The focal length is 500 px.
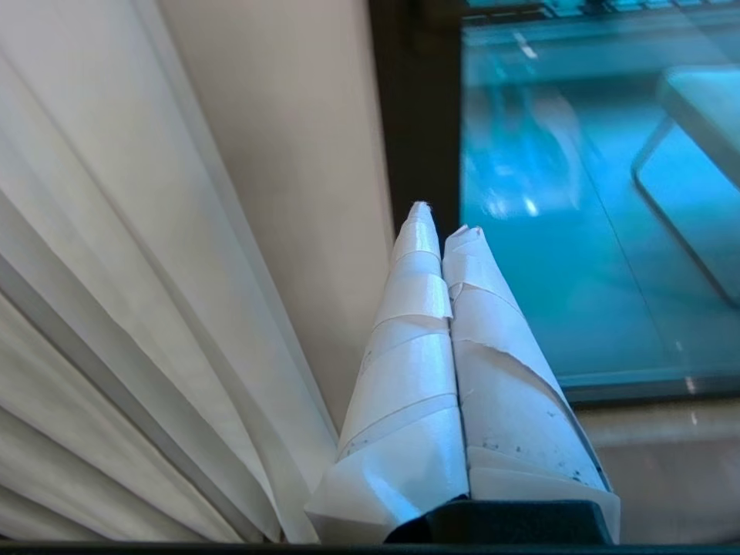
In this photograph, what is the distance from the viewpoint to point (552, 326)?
1.076 meters

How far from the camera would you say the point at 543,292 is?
984 millimetres

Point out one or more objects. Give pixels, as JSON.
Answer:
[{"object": "curtain folds", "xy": [57, 308]}]

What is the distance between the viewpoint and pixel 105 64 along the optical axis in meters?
0.356

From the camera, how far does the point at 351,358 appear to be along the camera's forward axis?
2.758ft

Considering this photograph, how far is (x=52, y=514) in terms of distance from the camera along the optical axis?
0.654 meters
